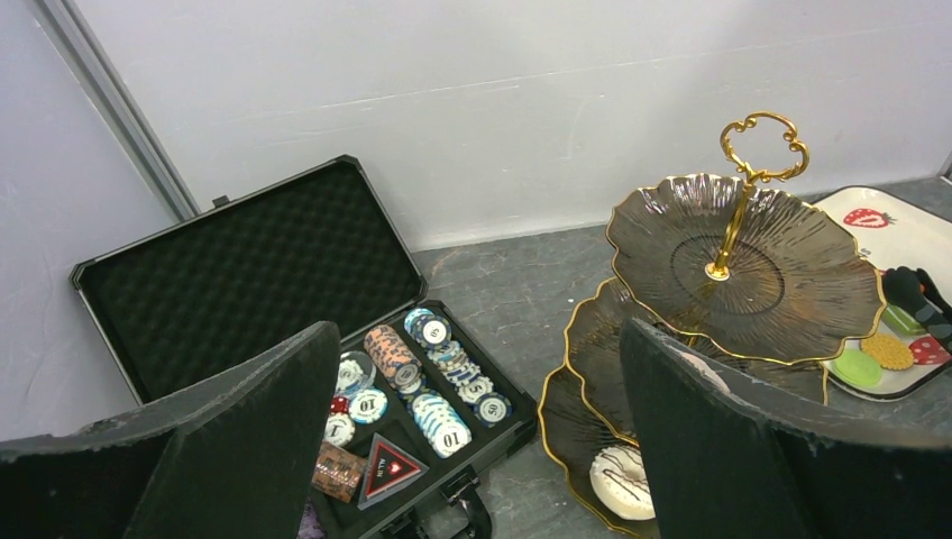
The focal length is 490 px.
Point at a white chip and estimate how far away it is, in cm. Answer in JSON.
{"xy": [368, 404], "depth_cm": 50.0}
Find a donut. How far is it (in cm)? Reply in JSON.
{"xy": [616, 472], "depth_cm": 42.8}
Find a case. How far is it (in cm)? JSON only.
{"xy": [292, 258], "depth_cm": 58.7}
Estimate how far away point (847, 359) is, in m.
0.527
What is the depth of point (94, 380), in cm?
52.2
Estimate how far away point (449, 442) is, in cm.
47.1
